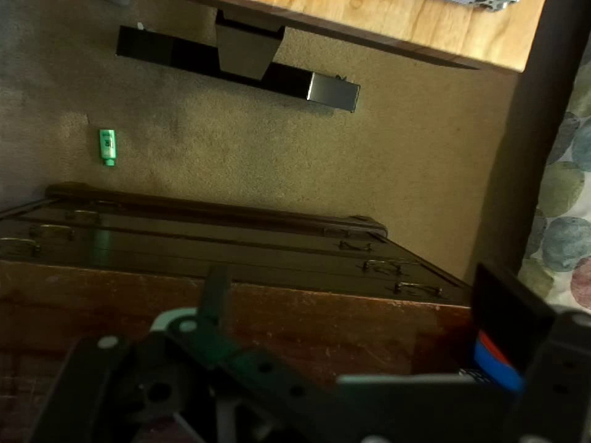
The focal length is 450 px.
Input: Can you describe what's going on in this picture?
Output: The camera looks down over the worn top of a dark wooden piece of furniture with metal drawer handles, with dark gripper parts in the foreground. Beyond it is a brownish carpet with a small green bottle lying on it, and a light wooden tabletop on a black metal base. Fabric with colourful spots shows along the right side.
Input: In this photo, does the small green bottle seen at [107, 147] lie less than 0.9 m from the point the shot was taken from?
Output: No
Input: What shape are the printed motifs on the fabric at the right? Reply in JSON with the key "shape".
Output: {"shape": "round"}
Input: In terms of distance to the camera, which is greater: point [128, 383] or point [77, 120]?
Output: Point [77, 120]
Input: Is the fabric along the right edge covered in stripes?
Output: No, the fabric has a pattern of coloured round spots on a pale background.
